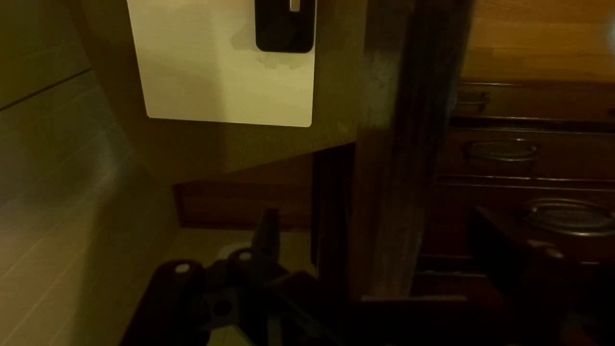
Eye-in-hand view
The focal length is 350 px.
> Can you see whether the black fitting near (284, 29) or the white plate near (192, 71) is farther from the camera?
The white plate.
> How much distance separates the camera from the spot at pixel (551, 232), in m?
0.336 meters.
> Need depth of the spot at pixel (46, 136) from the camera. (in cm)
54.5 centimeters.
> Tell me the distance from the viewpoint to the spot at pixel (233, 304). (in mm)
114 millimeters.
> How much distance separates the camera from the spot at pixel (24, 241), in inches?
20.2 inches.
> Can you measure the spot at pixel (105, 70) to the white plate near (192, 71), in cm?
10.9 centimeters.
